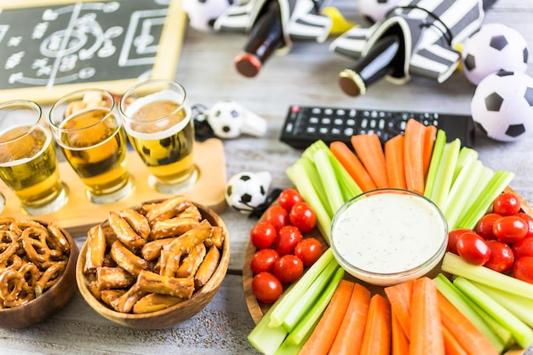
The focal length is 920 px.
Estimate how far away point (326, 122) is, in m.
0.980
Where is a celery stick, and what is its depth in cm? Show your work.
Position in the image: (300, 289)
Edges: (269, 325), (331, 250)
Span in pixels = √((331 - 269)² + (325 - 250)²) = 97 px
Physical span ≈ 8.5 cm
Distance from the camera = focal length × physical span / span in pixels = 920 × 8.5 / 97 = 80.6 cm
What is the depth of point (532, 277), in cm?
77.5
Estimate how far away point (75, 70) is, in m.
1.131
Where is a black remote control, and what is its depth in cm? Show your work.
Position in the image: (363, 123)
Edges: (283, 125), (472, 123)
Span in pixels = √((472 - 283)² + (125 - 123)²) = 189 px
Physical span ≈ 19.8 cm
Distance from the camera = focal length × physical span / span in pixels = 920 × 19.8 / 189 = 96.4 cm
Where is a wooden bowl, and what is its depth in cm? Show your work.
Position in the image: (169, 312)
Edges: (100, 313), (227, 266)
Span in pixels = √((227 - 100)² + (313 - 266)²) = 135 px
Physical span ≈ 11.5 cm
Distance from the camera = focal length × physical span / span in pixels = 920 × 11.5 / 135 = 78.4 cm
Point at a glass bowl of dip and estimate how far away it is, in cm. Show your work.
Position in the image: (388, 236)
Edges: (330, 239), (447, 232)
Span in pixels = √((447 - 330)² + (239 - 232)²) = 117 px
Physical span ≈ 10.3 cm
Distance from the camera = focal length × physical span / span in pixels = 920 × 10.3 / 117 = 81.0 cm
